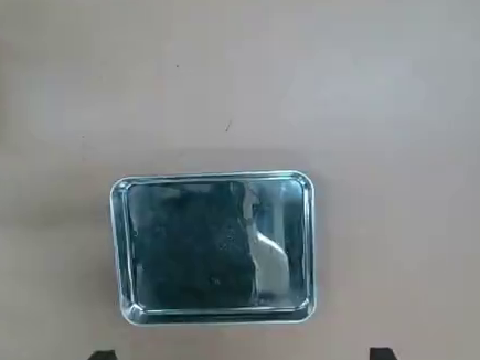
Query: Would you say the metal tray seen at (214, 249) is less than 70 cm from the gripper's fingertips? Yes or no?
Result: yes
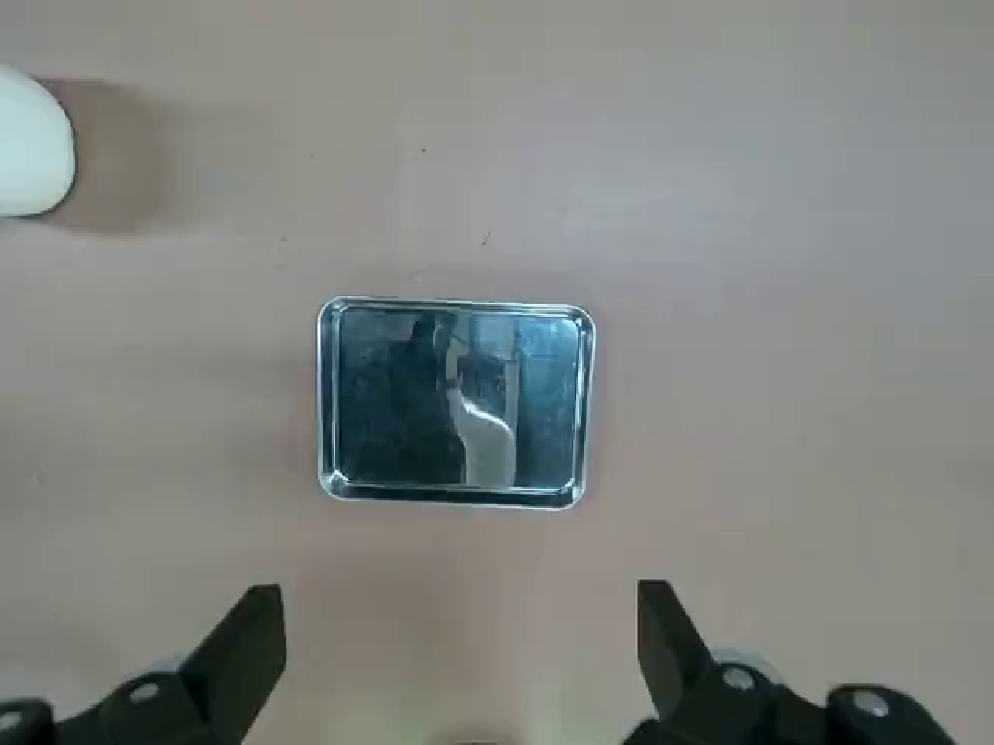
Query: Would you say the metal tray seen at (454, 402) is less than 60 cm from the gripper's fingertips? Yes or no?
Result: yes
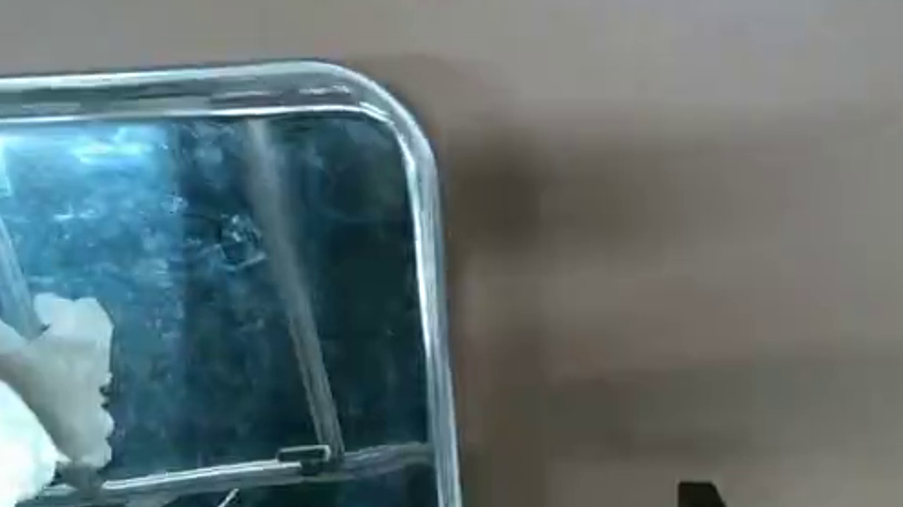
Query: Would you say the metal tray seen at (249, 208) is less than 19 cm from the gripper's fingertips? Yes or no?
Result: yes
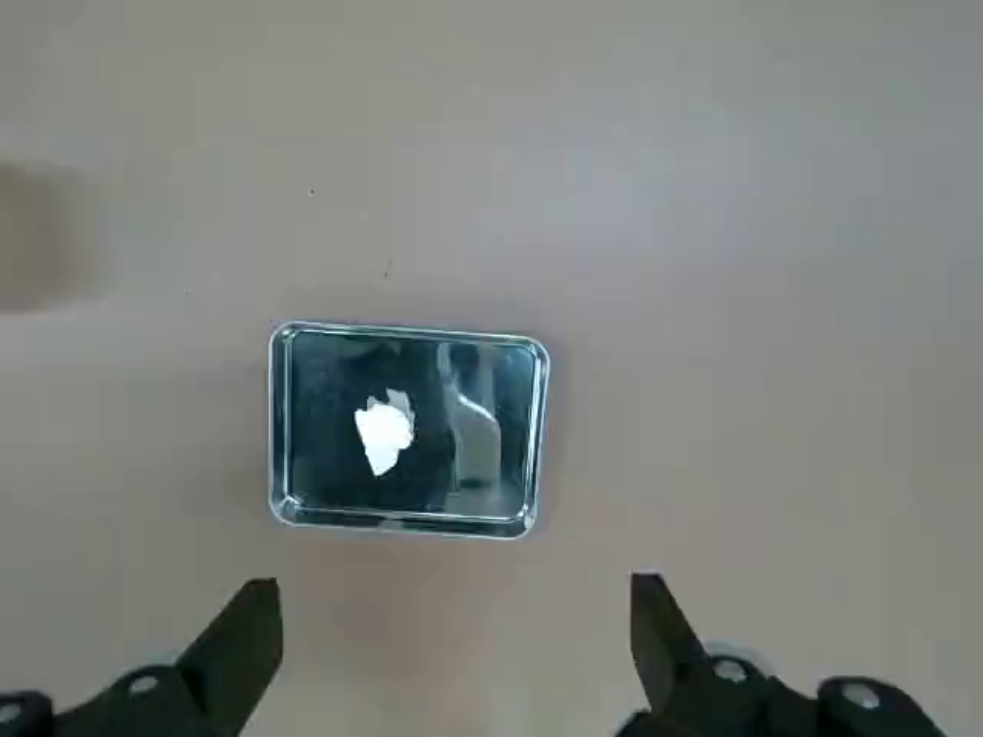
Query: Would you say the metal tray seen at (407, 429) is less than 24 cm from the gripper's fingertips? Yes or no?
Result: no
